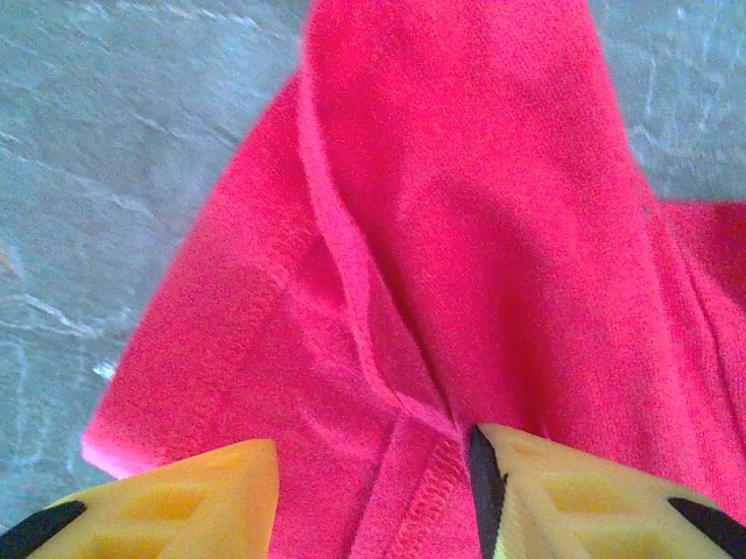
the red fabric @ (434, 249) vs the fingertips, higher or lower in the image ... higher
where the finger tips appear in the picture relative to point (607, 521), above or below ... above
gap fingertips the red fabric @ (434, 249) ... 5 centimeters
